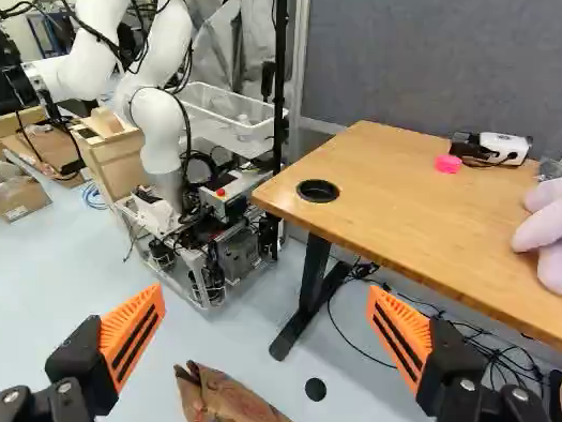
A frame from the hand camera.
The range offset of the spot at pixel (489, 192) beyond the spot at pixel (511, 285) is 20.0 cm.
The range offset of the spot at pixel (269, 223) beyond the spot at pixel (473, 252) is 69.1 cm.
The range offset of the spot at pixel (208, 335) beyond the spot at pixel (530, 312) is 62.5 cm.
The range from the camera to the spot at pixel (201, 153) is 98.3 cm.
From the spot at pixel (208, 335) to the spot at pixel (530, 312) it is 95.5 cm.
Taking depth into account, the spot at pixel (201, 153) and the spot at pixel (489, 192) are 87.3 cm apart.
